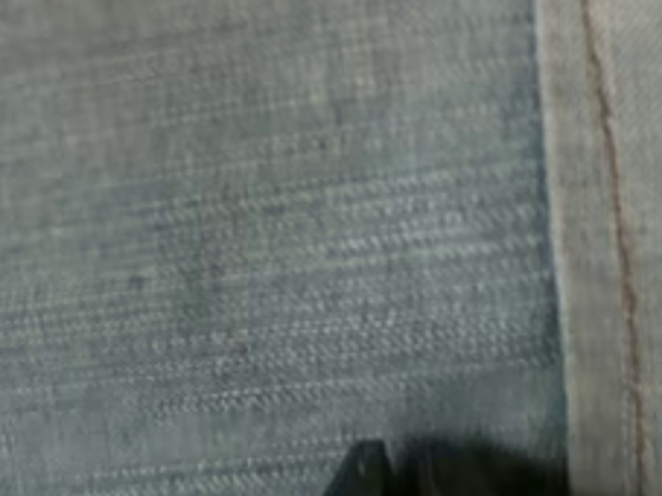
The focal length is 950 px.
From the lens, pixel x=284, y=229 is about 0.100 metres away.
Between pixel x=141, y=220 and pixel x=322, y=231, the distance is 0.021 metres.
The camera sees pixel x=322, y=231 at a depth of 0.099 metres.
From where the picture was taken, pixel x=141, y=220 is about 0.105 metres away.
The distance between the lens and pixel x=226, y=144 is 0.101 metres.
